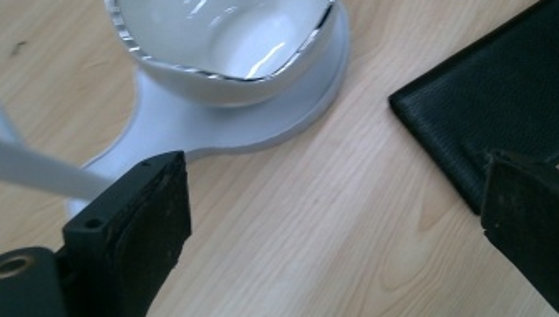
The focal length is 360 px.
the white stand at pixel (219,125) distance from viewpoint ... 259 mm
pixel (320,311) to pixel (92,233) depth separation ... 156 mm
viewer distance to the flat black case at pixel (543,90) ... 216 mm
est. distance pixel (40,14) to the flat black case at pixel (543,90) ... 422 mm
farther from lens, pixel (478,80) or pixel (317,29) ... Pixel (478,80)
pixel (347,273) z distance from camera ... 223 mm
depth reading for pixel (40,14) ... 345 mm
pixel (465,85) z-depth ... 227 mm
